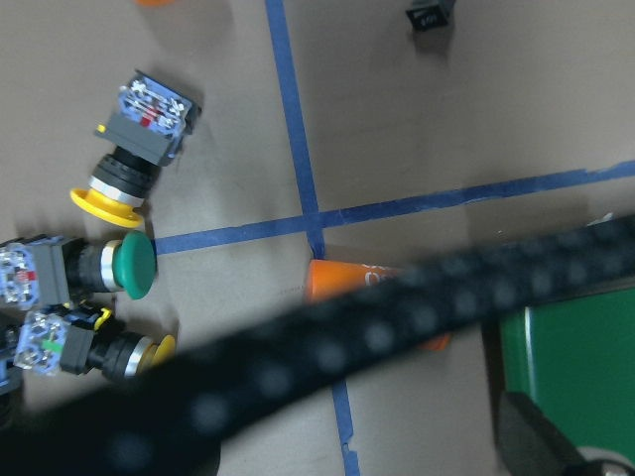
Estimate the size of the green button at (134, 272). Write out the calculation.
Real size ≈ 3.7 cm
Edges: (134, 231), (134, 298)
Size in pixels = 298 - 231 = 67 px
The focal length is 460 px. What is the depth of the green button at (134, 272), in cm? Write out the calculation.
Distance = focal length * real size / size in pixels = 460 * 3.7 / 67 = 25.4 cm
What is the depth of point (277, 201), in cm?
27.8
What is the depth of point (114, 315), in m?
0.280
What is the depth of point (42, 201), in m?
0.268
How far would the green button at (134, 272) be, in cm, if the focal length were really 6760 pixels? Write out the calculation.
Distance = focal length * real size / size in pixels = 6760 * 3.7 / 67 = 373.3 cm
